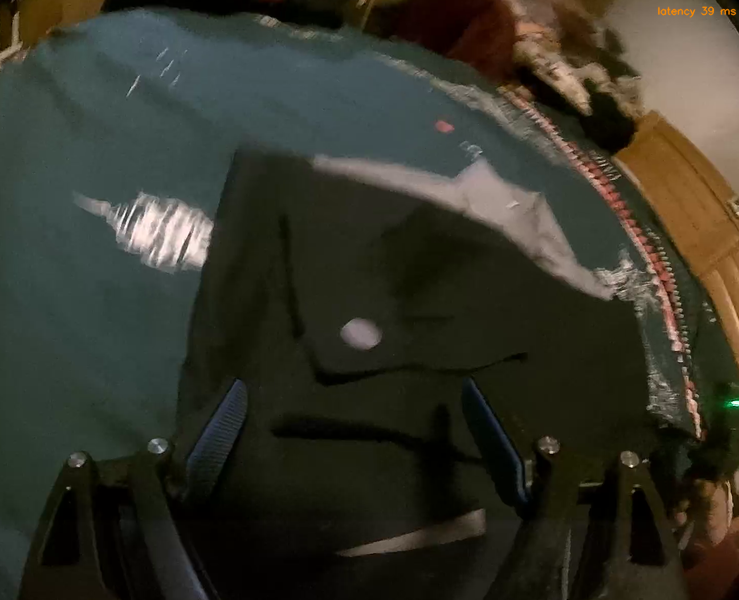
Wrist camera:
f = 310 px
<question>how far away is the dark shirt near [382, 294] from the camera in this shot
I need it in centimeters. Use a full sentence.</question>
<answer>From the viewpoint of this photo, the dark shirt near [382, 294] is 14.3 centimetres away.</answer>
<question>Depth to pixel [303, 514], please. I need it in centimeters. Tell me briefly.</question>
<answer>Pixel [303, 514] appears at a camera distance of 9.1 centimetres.</answer>
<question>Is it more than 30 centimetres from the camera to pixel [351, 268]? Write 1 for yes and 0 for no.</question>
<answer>0</answer>
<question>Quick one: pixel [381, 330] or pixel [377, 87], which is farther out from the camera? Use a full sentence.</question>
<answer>From the camera's viewpoint, the farther of pixel [377, 87] and pixel [381, 330] is pixel [377, 87].</answer>
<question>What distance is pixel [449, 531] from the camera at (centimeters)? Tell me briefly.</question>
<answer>The camera depth at pixel [449, 531] is 10.6 centimetres.</answer>
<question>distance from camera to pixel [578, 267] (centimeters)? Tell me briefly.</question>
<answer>Pixel [578, 267] appears at a camera distance of 31.2 centimetres.</answer>
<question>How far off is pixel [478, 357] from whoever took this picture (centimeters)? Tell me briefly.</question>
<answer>The camera depth at pixel [478, 357] is 15.3 centimetres.</answer>
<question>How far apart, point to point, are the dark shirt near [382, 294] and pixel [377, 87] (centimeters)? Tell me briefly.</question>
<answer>Straight-line distance, the dark shirt near [382, 294] to pixel [377, 87]: 34.3 centimetres.</answer>
